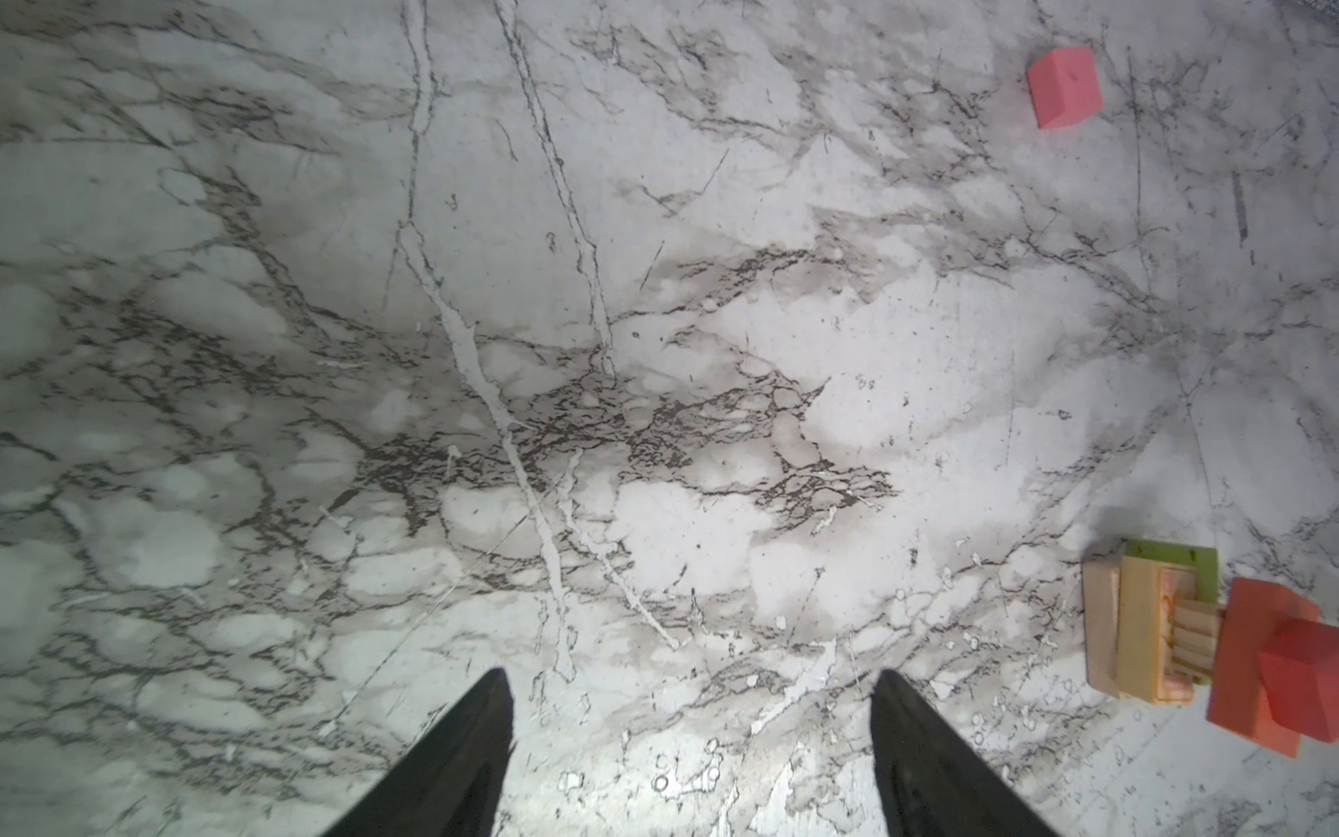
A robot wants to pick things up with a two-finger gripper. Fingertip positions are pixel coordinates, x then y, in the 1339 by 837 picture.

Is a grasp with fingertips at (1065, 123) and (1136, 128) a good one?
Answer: No

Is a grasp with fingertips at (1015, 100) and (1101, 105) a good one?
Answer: Yes

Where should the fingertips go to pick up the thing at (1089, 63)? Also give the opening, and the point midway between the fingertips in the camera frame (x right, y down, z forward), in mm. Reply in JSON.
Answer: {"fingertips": [[1052, 45], [1078, 145]], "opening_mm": 51, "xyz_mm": [202, -168, 251]}

